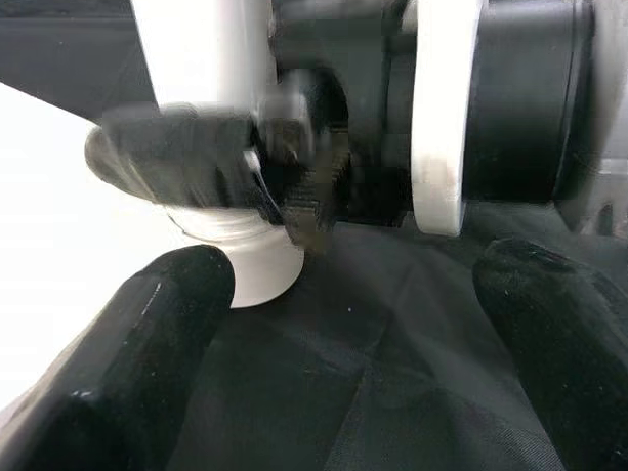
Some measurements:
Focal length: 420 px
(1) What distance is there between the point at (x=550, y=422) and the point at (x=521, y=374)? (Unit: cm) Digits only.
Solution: 1.0
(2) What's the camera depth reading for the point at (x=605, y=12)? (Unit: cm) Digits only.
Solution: 6.8
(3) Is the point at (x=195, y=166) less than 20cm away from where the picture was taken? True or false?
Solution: true
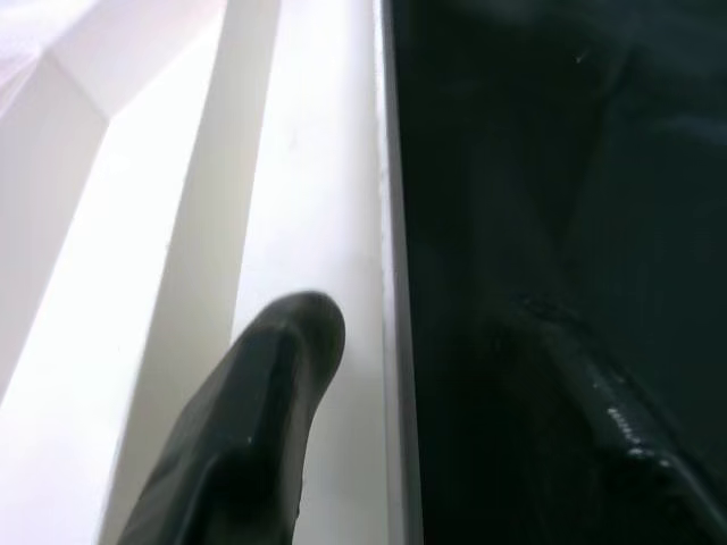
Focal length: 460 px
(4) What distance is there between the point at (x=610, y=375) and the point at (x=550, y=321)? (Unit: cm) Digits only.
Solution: 1.1
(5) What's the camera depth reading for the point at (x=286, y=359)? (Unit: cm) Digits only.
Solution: 6.9
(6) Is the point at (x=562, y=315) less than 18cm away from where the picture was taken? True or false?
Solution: true
